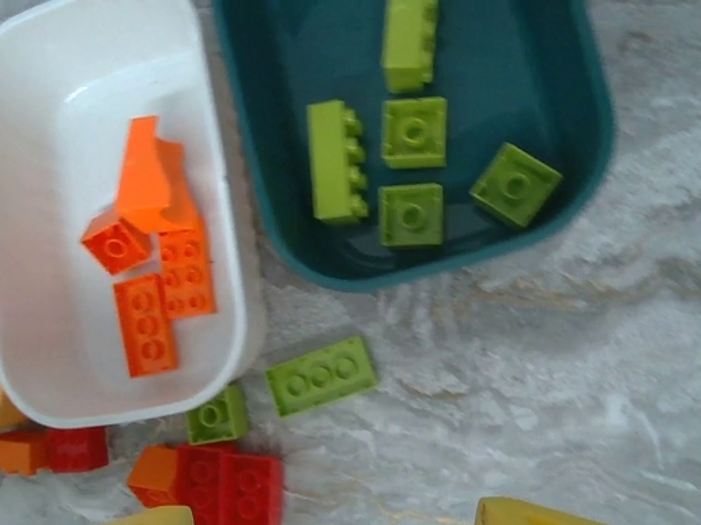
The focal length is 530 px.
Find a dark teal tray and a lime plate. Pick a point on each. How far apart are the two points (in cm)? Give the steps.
Dark teal tray: at (579, 151), depth ≈ 25.2 cm
Lime plate: at (320, 374), depth ≈ 31.7 cm
Difference across the image ≈ 16.7 cm
Depth difference = 31.7 - 25.2 = 6.5 cm
Distance = √(difference across the image² + depth difference²) = √(16.7² + 6.5²) = 17.9 cm
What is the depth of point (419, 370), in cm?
30.9
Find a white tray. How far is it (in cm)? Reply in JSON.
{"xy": [15, 82], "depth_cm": 34.1}
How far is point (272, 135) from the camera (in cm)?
29.9
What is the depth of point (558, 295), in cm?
28.7
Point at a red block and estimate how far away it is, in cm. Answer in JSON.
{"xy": [233, 494], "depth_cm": 31.9}
